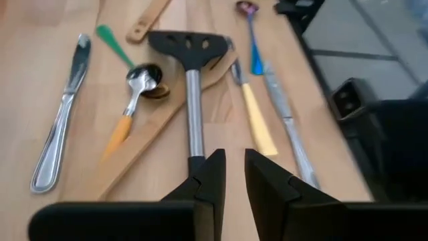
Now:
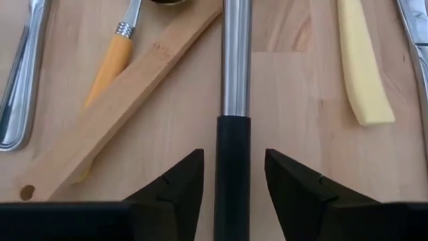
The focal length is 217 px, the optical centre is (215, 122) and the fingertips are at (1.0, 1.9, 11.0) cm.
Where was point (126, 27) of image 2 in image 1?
[129, 111]
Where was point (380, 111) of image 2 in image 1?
[270, 149]
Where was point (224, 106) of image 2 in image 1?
[190, 152]
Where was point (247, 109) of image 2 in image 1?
[203, 152]
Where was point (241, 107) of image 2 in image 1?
[200, 151]
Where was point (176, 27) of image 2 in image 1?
[160, 112]
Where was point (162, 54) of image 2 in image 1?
[153, 126]
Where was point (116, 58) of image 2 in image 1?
[122, 130]
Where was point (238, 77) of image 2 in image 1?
[197, 137]
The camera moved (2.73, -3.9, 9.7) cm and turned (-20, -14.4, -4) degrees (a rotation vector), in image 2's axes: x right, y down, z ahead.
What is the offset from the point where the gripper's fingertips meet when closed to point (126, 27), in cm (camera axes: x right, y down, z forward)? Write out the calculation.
Match in image 1: (129, 111)
Lens distortion: small
With the camera's turn undone = (129, 111) rotated by (20, 14.4, 4) degrees = (187, 29)
Disparity in x = 187 - 126 = 61 px
Pixels from centre = 187 - 215 = -28 px
Depth = (focal length × move right - pixels from centre × move ahead) / disparity = (217 × 2.73 - (-28) × 9.7) / 61 = (592.41 - (-271.6)) / 61 = 864.01 / 61 = 14.2 cm
Right of the camera = (x - centre x) × depth / focal length = (126 - 215) × 14.2 / 217 = -5.8 cm
Down from the camera = (y - centre y) × depth / focal length = (27 - 122) × 14.2 / 217 = -6.2 cm
From the fingertips = (right, down, depth) - fingertips = (-5.8, -6.2, 14.2) - (1.0, 1.9, 11.0) = (-6.8, -8.1, 3.2) cm
Between the fingers? no
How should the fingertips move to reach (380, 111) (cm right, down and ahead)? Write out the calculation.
Match in image 1: (270, 149)
Lens distortion: small
With the camera's turn undone = (270, 149) rotated by (20, 14.4, 4) degrees = (336, 77)
Disparity in x = 336 - 380 = -44 px
Pixels from centre = 336 - 215 = 121 px
Depth = (focal length × move right - pixels from centre × move ahead) / disparity = (217 × 2.73 - 121 × 9.7) / (-44) = (592.41 - 1173.7) / (-44) = -581.29 / (-44) = 13.2 cm
Right of the camera = (x - centre x) × depth / focal length = (380 - 215) × 13.2 / 217 = 10.0 cm
Down from the camera = (y - centre y) × depth / focal length = (111 - 122) × 13.2 / 217 = -0.7 cm
From the fingertips = (right, down, depth) - fingertips = (10.0, -0.7, 13.2) - (1.0, 1.9, 11.0) = (9.0, -2.6, 2.2) cm
Between the fingers? no
